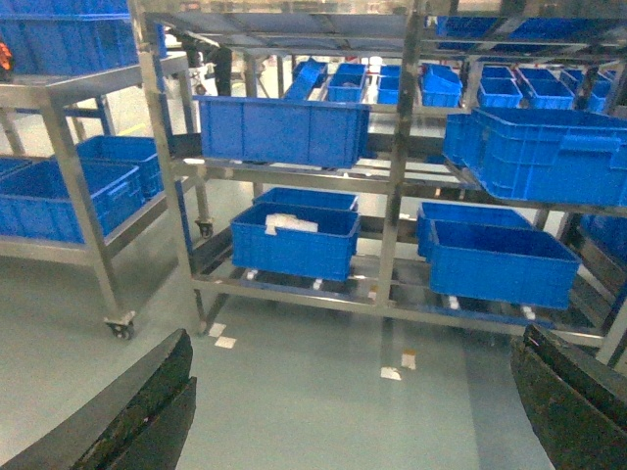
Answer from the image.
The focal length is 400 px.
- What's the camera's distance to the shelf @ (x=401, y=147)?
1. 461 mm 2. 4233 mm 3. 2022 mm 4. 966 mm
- 4
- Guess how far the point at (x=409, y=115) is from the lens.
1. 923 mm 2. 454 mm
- 1
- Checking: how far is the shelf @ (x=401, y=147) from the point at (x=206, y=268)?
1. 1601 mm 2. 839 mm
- 2
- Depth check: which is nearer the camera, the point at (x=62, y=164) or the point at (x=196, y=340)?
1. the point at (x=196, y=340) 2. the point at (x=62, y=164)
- 2
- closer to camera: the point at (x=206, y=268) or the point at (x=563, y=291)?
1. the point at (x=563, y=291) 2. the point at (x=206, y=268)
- 1
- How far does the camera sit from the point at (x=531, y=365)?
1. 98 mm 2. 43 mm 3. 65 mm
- 1
